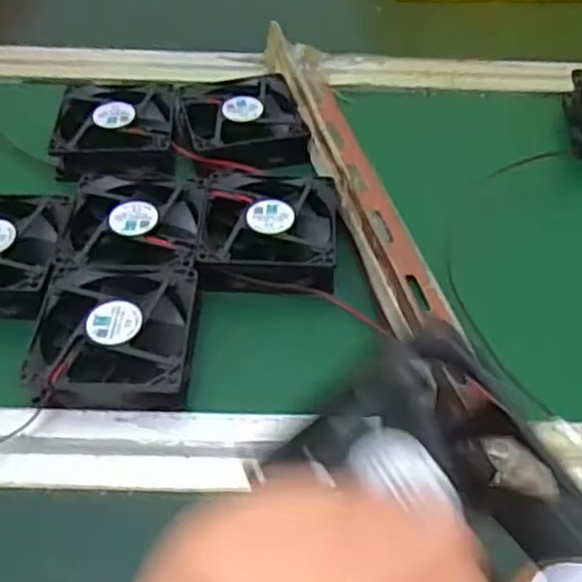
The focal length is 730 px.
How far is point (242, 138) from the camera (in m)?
0.509
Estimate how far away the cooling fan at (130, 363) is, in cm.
39.4
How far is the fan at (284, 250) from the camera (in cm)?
44.9
